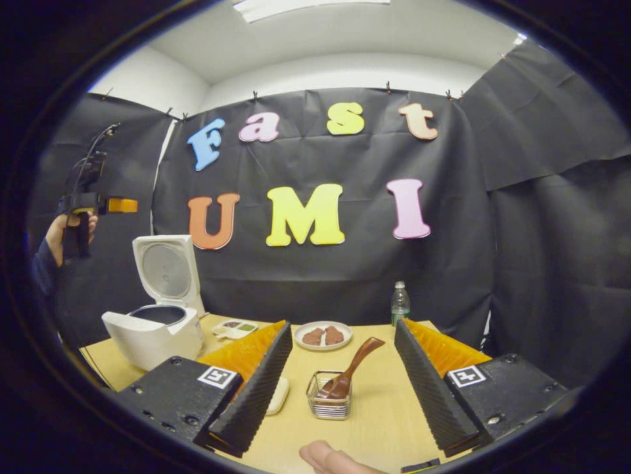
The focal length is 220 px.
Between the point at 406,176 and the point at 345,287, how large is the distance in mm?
611

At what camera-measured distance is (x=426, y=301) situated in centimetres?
77.8

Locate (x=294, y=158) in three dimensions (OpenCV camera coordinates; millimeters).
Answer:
(-107, -421, 930)

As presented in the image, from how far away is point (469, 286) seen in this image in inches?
28.70

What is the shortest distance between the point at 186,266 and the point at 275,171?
2.054 feet

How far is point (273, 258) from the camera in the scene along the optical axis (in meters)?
0.904

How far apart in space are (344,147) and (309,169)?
0.665ft

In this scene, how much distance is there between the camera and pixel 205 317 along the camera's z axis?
0.803m

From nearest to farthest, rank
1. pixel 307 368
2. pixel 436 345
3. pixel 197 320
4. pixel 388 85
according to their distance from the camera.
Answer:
pixel 436 345 < pixel 307 368 < pixel 197 320 < pixel 388 85

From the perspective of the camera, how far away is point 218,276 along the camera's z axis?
2.995 feet

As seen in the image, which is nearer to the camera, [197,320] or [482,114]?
[197,320]

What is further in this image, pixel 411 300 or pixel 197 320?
pixel 411 300

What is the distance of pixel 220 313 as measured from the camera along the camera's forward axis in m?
0.899

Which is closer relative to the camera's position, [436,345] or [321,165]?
[436,345]

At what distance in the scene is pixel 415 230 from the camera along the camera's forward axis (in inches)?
31.26

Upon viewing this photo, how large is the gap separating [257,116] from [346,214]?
2.683 ft

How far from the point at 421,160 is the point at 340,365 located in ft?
3.146

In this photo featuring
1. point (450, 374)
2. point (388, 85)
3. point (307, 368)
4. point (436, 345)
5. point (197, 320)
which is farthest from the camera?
point (388, 85)

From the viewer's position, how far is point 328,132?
91.9 cm

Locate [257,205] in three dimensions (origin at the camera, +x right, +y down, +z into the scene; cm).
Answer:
(-26.9, -16.5, 92.9)

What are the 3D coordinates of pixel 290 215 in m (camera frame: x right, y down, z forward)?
(-0.109, -0.106, 0.912)

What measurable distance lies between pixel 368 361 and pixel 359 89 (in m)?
1.427

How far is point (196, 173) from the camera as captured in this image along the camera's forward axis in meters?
0.932
